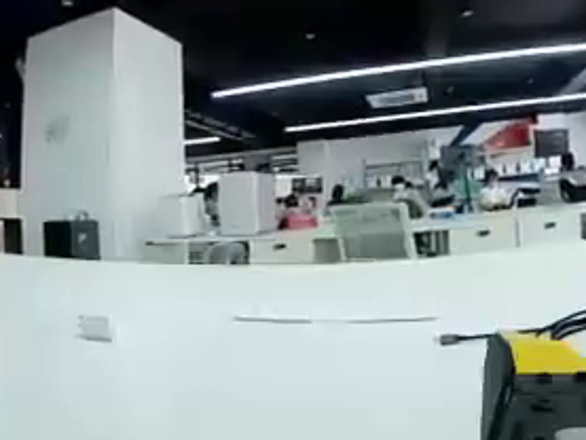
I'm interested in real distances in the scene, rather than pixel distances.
How far is the point at (339, 170) from the point at (212, 153)? Roughly is fine.
It's about 169 cm.
The point at (436, 159) — depth? Roughly is fine.
The depth is 606 cm.
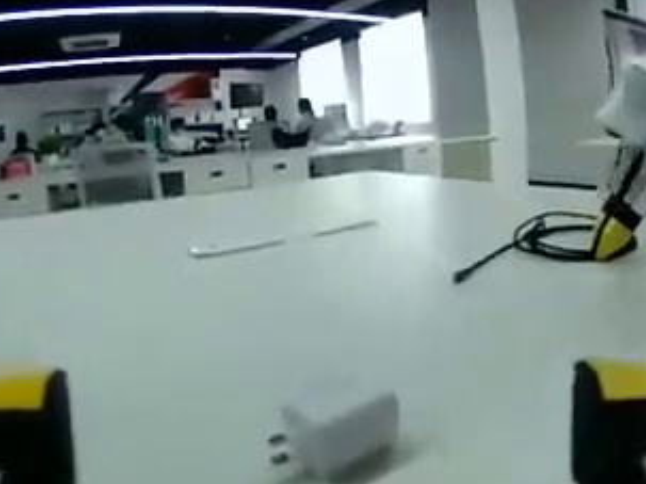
How far is the point at (241, 88) from the point at (583, 288)? Roughly is fine.
It's about 573 cm.
The point at (214, 199) — depth? Roughly is fine.
The depth is 108 cm.
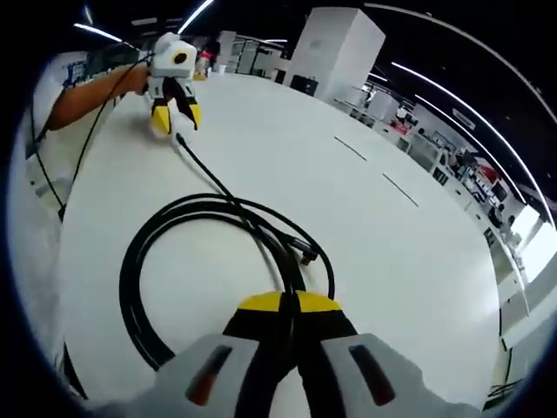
How far is the point at (345, 215) from the point at (148, 191)? Roughly is fine.
It's about 24 cm.
The point at (288, 235) — depth? Roughly is fine.
The depth is 16 cm.
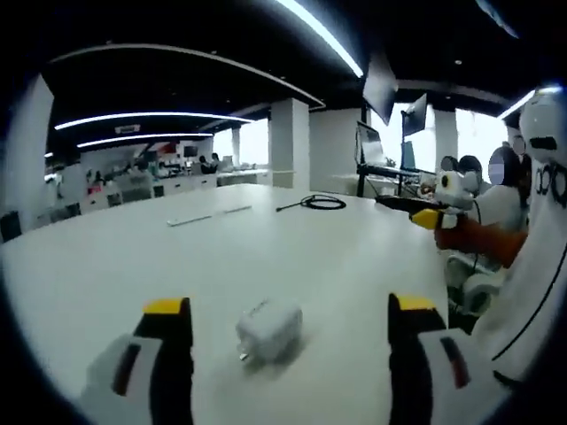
How far is the point at (302, 135) from the point at (416, 202)? Roughly is fine.
It's about 472 cm.
The point at (130, 181) — depth? Roughly is fine.
The depth is 147 cm.
